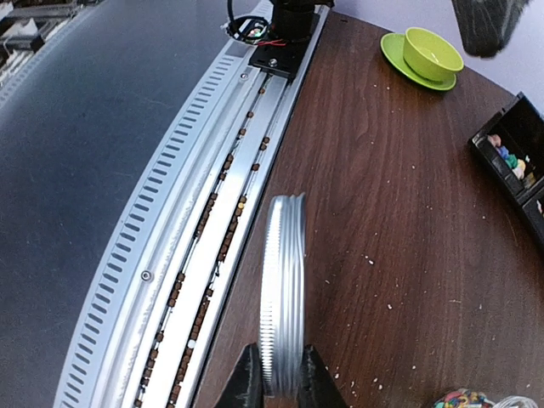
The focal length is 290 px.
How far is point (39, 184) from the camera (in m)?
0.266
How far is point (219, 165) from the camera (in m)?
0.306
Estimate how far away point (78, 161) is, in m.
0.284
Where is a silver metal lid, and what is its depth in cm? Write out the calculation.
Pixel: (282, 292)
Opposite edges: (261, 295), (304, 295)
Span in the image = 304 - 261 = 43 px
Physical span ≈ 1.2 cm
Depth = focal length * physical span / span in the image = 290 * 1.2 / 43 = 8.1 cm
